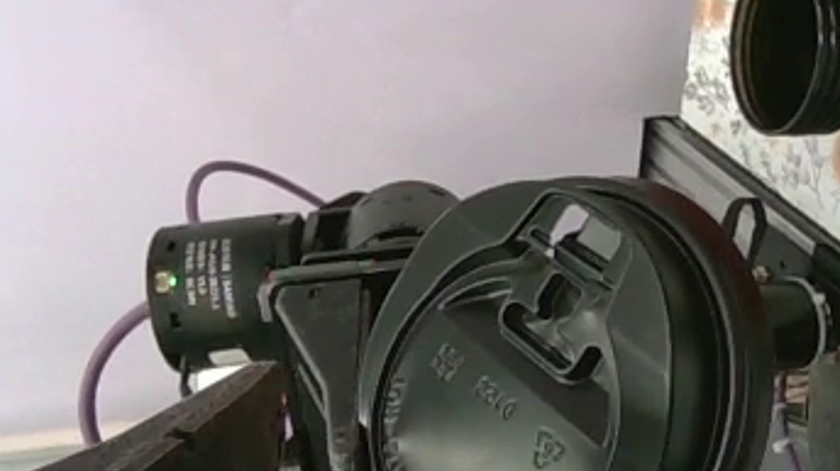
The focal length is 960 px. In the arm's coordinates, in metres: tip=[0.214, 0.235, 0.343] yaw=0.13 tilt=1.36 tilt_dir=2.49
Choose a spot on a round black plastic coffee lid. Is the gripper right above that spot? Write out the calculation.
Round black plastic coffee lid: at (555, 394)
Spot straight below the gripper: (692, 370)
Gap right in the image ≈ -0.025 m
Gap up in the image ≈ -0.009 m
Image right, in the arm's axes = (cos(yaw), sin(yaw)) = (cos(0.13), sin(0.13)) = (0.992, 0.130)
Image up, in the arm's axes = (-sin(yaw), cos(yaw)) = (-0.130, 0.992)
Move = gap right × image right + gap up × image up = -0.025 × (0.992, 0.130) + (-0.009) × (-0.130, 0.992) = (-0.024, -0.012) m
Goal = tip + move = (0.214, 0.235) + (-0.024, -0.012) = (0.190, 0.223) m
Length of the move = √((-0.024)² + (-0.012)²) = 0.027 m
Lined up (within 0.02 m)? 0.027 ≥ 0.02, so no
